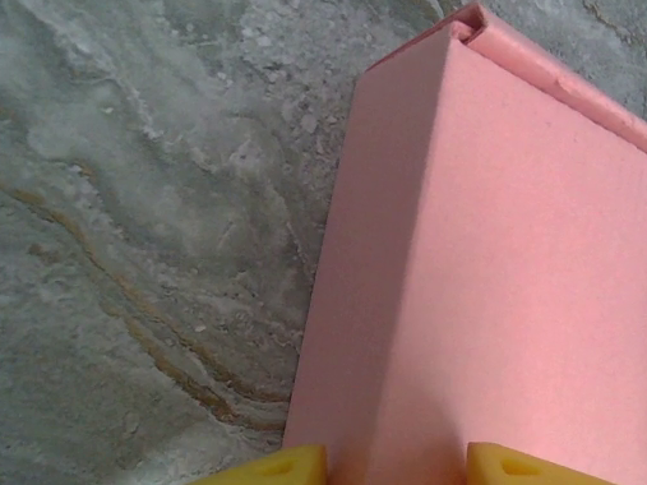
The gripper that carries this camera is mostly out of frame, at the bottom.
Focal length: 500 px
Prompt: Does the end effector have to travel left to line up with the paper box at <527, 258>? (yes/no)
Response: No.

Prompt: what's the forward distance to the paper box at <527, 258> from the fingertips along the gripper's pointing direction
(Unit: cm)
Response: 2.4 cm.

